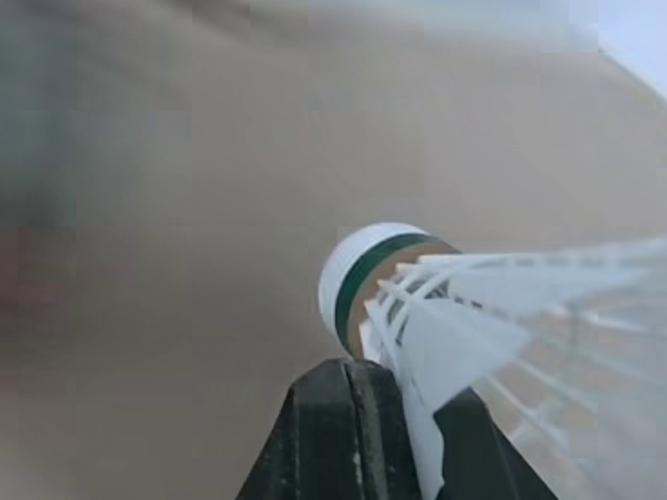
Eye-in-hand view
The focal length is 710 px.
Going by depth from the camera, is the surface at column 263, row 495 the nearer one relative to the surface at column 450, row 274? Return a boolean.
True
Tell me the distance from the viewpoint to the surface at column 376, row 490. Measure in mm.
63 millimeters
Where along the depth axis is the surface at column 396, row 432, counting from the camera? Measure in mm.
70 millimeters
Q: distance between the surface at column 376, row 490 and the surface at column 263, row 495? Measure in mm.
11 millimeters
